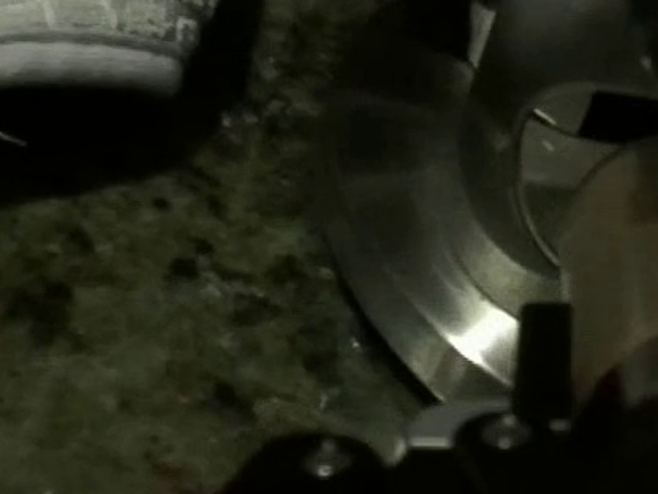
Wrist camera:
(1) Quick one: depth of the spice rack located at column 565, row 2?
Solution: 203mm.
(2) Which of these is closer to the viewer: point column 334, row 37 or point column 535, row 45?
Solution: Point column 535, row 45.
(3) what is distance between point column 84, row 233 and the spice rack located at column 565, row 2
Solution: 121mm.
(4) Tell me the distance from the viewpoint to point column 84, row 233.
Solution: 266mm.
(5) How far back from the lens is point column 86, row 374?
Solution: 240mm.
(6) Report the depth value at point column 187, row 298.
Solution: 258mm.
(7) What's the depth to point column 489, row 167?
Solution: 236mm.
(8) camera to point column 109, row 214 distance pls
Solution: 271mm.
